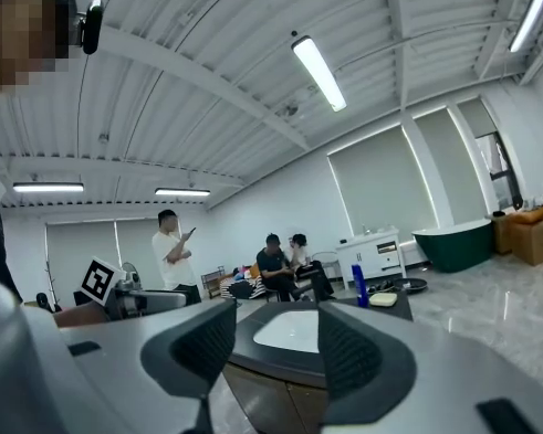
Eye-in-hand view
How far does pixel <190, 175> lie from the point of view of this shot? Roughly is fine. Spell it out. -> ten feet
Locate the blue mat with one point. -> not in the image
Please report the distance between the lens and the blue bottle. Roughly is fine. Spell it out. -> two feet
